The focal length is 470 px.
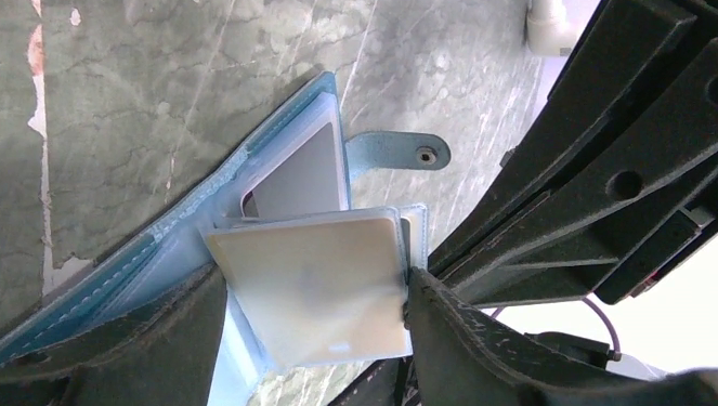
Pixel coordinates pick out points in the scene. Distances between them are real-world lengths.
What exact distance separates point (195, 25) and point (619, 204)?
134 mm

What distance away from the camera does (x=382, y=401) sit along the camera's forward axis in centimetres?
36.2

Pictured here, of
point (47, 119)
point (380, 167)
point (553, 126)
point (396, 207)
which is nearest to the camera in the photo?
point (47, 119)

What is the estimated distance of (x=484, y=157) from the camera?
0.453 m

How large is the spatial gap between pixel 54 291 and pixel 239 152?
0.070 meters

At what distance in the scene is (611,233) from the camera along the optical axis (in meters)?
0.169

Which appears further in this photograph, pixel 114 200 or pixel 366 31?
pixel 366 31

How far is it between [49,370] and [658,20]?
162 millimetres

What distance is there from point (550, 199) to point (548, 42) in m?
0.368

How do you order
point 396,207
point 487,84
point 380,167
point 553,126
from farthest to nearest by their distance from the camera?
point 487,84, point 380,167, point 553,126, point 396,207

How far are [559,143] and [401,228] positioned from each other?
0.194 ft

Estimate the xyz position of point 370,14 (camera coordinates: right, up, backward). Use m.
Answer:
(0.005, 0.085, -0.214)

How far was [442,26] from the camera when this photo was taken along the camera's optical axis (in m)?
0.287

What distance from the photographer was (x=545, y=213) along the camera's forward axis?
0.488ft

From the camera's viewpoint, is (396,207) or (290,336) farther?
(290,336)

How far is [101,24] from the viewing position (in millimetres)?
109

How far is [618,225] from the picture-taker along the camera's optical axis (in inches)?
6.55

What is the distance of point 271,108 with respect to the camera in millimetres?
170

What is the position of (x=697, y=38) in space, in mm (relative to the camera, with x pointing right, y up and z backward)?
(93, 45, -134)

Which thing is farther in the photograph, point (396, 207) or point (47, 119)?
point (396, 207)

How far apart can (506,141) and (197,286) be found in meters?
0.452

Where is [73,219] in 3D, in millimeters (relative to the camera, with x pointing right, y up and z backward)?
(-72, -4, -114)

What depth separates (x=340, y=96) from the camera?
20.8 cm
